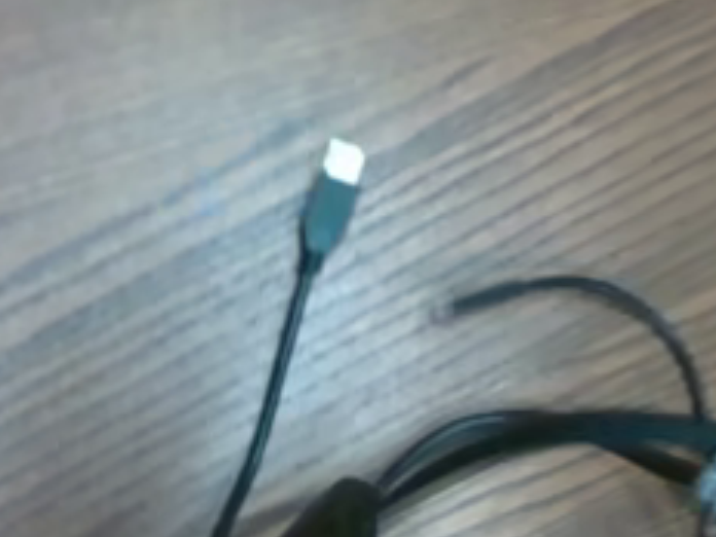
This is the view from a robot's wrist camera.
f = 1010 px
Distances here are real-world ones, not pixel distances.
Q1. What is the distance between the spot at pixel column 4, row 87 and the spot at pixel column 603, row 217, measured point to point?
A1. Estimated: 22.0 cm.

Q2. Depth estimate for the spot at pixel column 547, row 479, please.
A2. The camera is 37.0 cm from the spot at pixel column 547, row 479.

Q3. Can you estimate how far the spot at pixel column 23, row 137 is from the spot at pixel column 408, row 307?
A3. They're about 14.3 cm apart.

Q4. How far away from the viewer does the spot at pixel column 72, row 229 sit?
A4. I'd say 36.0 cm.

